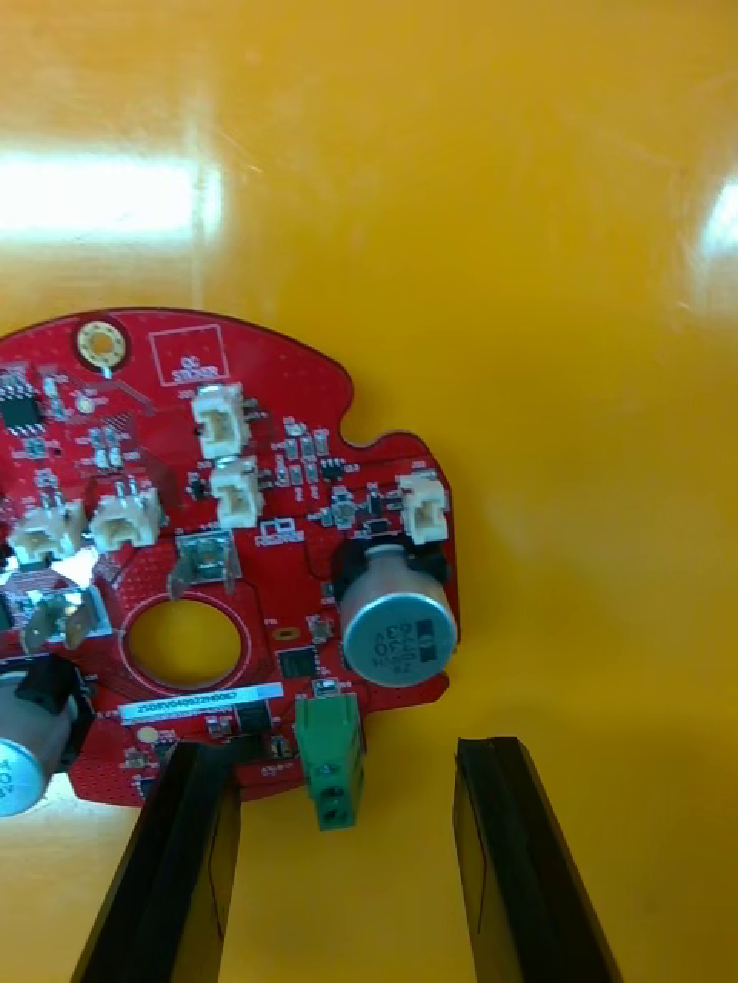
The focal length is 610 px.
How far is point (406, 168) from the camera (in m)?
0.092
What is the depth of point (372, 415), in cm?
10.1
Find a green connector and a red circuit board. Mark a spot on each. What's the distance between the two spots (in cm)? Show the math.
Green connector: at (329, 739), depth: about 10.0 cm
Red circuit board: at (285, 572), depth: about 9.6 cm
Gap in the image plane: about 2.9 cm
Depth gap = 10.0 - 9.6 = 0.4 cm
Straight-line distance = sqrt(gap in the image plane^2 + depth gap^2) = sqrt(2.9^2 + 0.4^2) = 2.9 cm
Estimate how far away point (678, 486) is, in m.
0.107
